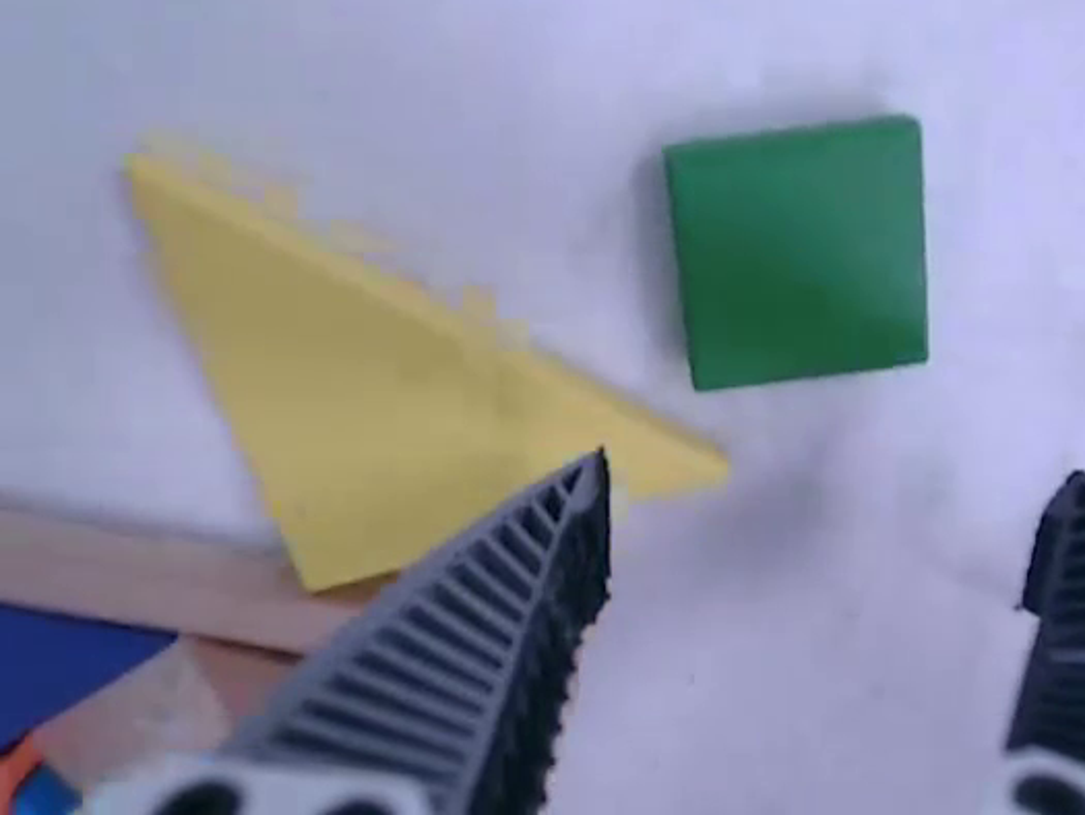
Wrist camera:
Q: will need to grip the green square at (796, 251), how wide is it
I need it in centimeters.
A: approx. 3.5 centimetres
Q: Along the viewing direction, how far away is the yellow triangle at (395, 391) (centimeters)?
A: approx. 13.9 centimetres
